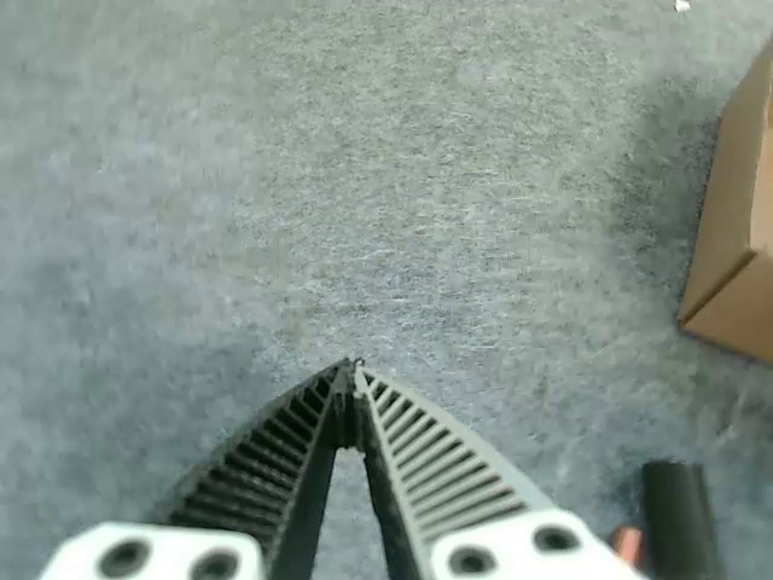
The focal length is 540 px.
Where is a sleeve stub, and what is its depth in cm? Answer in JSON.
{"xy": [681, 517], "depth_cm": 16.3}
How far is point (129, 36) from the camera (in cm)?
32.2
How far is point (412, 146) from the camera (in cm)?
27.1
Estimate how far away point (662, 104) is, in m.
0.291
